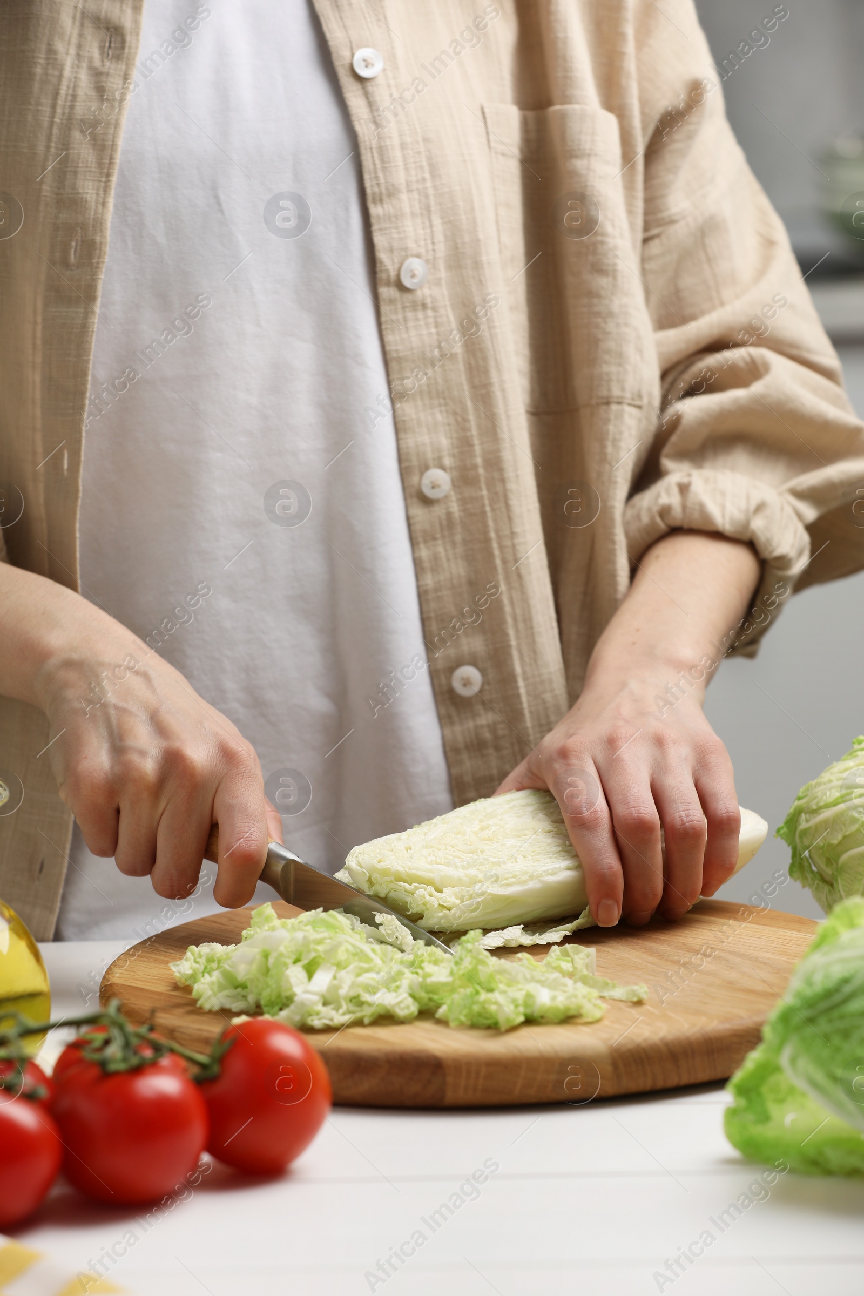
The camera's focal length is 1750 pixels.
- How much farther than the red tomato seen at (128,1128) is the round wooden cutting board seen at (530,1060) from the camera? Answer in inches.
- ~4 inches.
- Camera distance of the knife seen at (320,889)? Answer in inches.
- ~34 inches.
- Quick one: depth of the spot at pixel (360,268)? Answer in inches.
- ~40 inches.
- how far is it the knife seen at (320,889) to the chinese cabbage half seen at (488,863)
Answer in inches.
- ~4 inches.
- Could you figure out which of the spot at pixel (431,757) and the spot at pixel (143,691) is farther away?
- The spot at pixel (431,757).
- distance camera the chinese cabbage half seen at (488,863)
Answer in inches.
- ~36 inches.
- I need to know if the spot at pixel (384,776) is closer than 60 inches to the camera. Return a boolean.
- True
